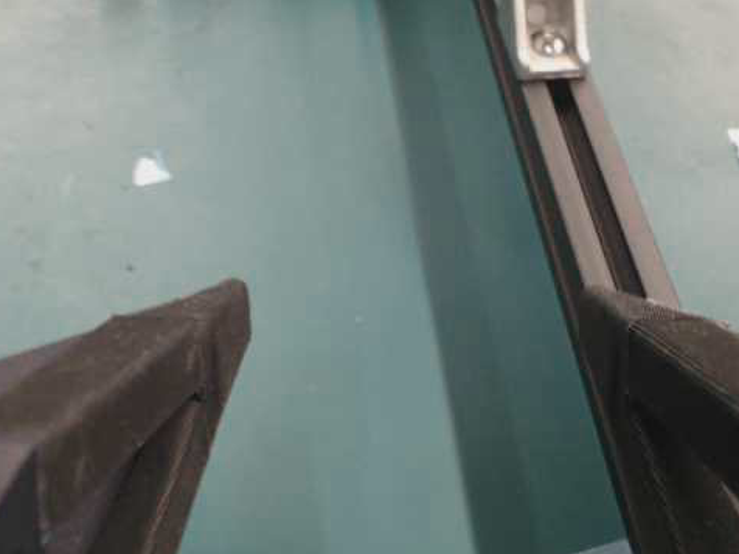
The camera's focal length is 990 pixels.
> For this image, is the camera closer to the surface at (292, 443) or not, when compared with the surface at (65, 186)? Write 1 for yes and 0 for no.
1
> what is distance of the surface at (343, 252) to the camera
26.4 centimeters
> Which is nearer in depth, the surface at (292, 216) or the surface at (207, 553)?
The surface at (207, 553)
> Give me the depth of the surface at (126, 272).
25.8 centimeters
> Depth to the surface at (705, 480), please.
13.4 centimeters
